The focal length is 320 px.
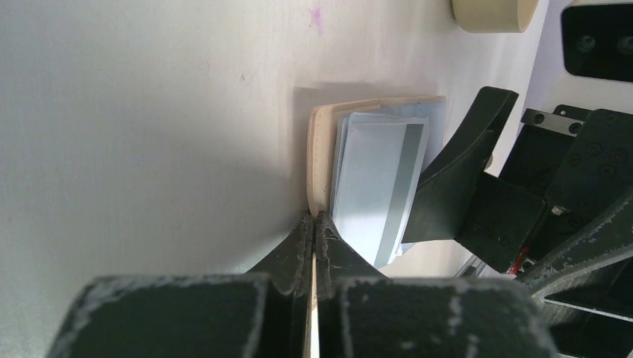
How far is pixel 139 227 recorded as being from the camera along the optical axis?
0.307 ft

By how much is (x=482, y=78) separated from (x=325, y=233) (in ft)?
0.972

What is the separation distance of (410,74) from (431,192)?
0.077 m

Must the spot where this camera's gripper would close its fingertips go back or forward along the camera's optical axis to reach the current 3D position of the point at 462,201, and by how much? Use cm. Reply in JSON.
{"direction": "forward", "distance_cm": 5.0}

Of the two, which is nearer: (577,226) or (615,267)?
(615,267)

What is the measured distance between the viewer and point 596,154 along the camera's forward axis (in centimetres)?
15.5

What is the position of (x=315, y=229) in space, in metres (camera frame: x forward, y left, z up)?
(0.125, 0.001, -0.019)

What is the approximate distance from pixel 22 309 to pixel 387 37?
18.0 centimetres

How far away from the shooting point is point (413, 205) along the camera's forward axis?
0.177 meters

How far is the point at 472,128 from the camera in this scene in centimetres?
19.0

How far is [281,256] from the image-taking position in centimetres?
9.2

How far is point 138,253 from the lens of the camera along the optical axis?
0.095 meters

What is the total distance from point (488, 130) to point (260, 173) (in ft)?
0.449

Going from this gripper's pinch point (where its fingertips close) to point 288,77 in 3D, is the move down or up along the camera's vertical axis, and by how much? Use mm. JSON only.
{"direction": "up", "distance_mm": 58}

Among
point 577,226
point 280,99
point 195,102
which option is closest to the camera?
point 195,102

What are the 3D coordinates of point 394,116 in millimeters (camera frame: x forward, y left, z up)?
(147, -35, 29)

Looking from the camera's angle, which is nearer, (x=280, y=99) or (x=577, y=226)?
(x=280, y=99)

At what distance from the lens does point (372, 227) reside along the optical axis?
166mm

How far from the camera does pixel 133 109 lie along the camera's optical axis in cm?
8.5

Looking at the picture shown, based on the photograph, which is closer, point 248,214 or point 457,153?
point 248,214

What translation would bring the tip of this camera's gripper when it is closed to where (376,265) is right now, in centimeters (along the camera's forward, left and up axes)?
(3.1, -3.5, -3.1)

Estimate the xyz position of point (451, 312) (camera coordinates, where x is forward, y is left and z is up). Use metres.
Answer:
(0.032, -0.013, -0.013)

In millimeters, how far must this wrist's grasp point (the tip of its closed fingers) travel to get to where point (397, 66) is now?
105

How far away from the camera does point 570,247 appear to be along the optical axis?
12.3 centimetres

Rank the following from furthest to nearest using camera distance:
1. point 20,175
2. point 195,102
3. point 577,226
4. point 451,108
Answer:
point 451,108 → point 577,226 → point 195,102 → point 20,175

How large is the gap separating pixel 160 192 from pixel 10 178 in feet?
0.110

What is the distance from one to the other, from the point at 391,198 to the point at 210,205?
92 mm
